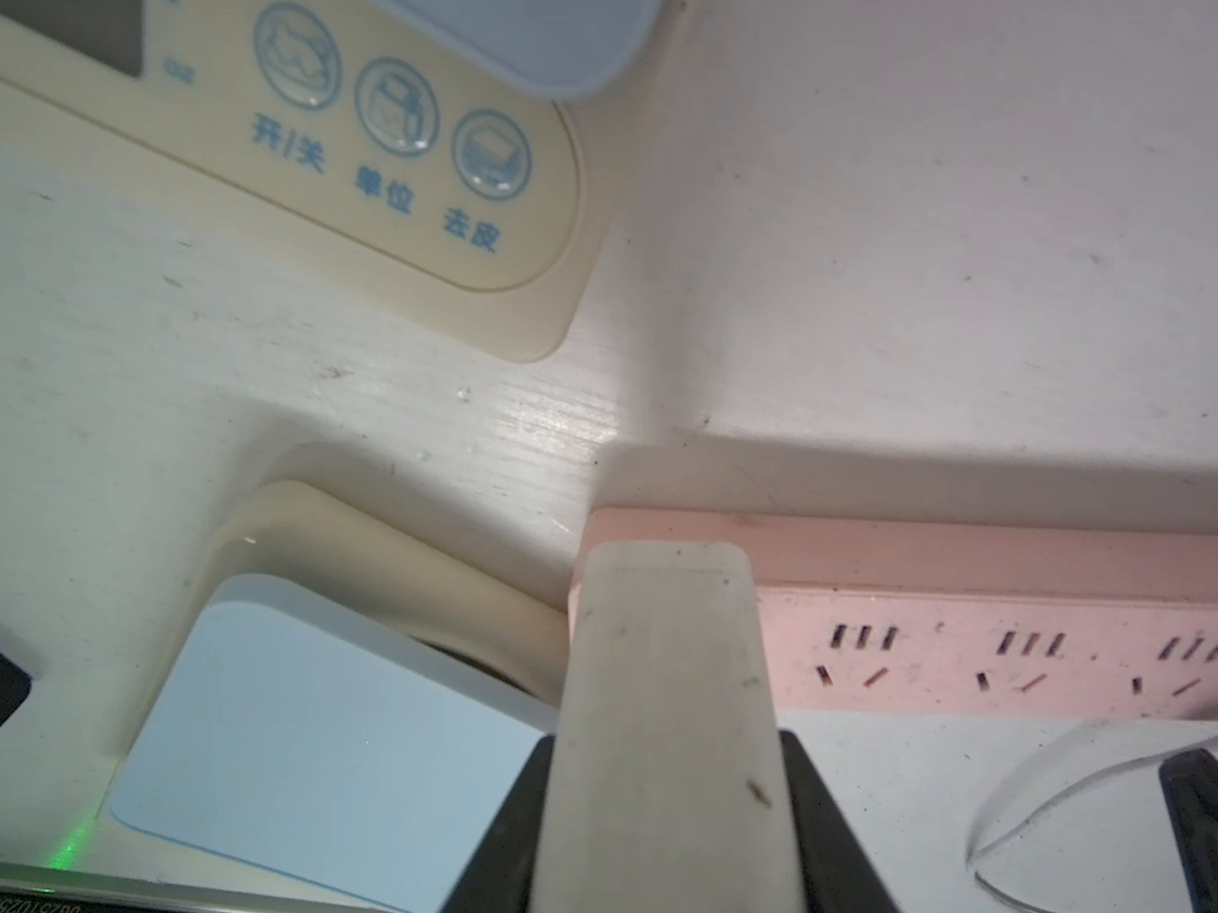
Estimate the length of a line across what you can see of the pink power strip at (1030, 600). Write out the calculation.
Real span ≈ 4.7 cm
Opposite edges: (1026, 715), (1034, 529)
Span in pixels = √((1034 − 1026)² + (715 − 529)²) = 186 px
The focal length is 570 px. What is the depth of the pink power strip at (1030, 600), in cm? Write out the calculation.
Distance from the camera = focal length × real span / span in pixels = 570 × 4.7 / 186 = 14.4 cm
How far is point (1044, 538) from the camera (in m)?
0.154
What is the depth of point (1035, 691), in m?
0.151
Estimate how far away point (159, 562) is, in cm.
16.2
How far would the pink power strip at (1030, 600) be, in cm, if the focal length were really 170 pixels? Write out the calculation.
Distance from the camera = focal length × real span / span in pixels = 170 × 4.7 / 186 = 4.3 cm
